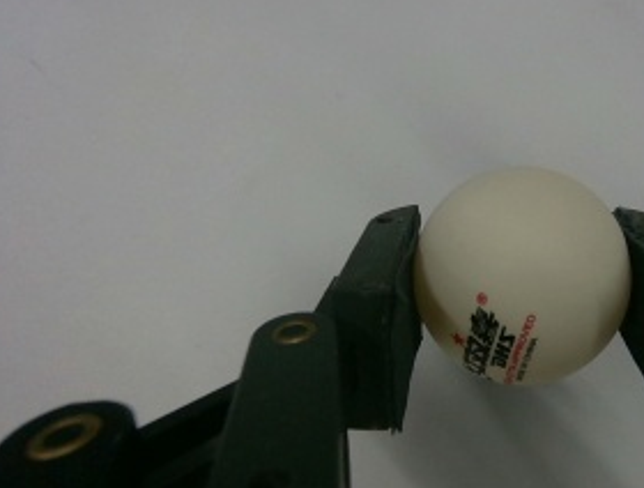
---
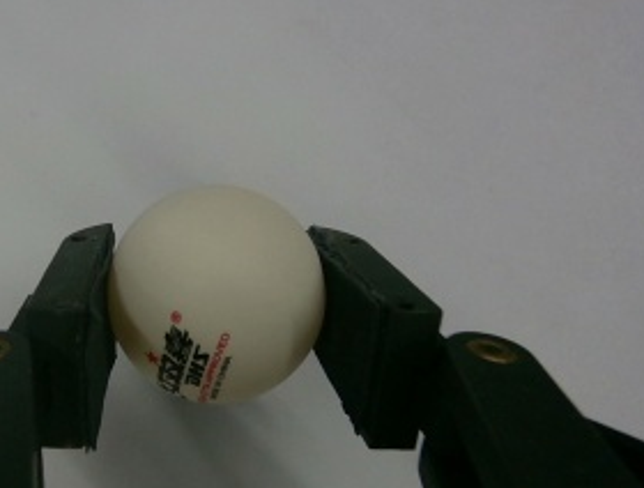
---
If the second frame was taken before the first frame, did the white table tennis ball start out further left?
Yes

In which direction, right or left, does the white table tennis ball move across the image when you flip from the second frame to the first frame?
Right

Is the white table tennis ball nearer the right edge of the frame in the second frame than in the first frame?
No

